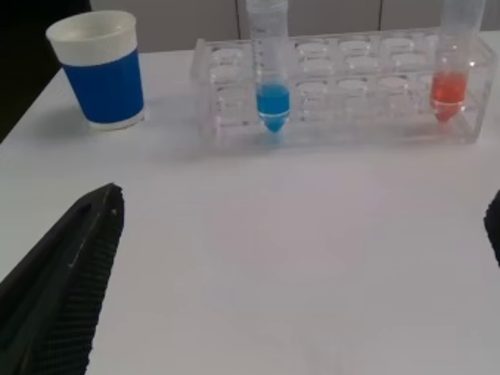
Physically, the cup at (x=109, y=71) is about 11 centimetres in length.
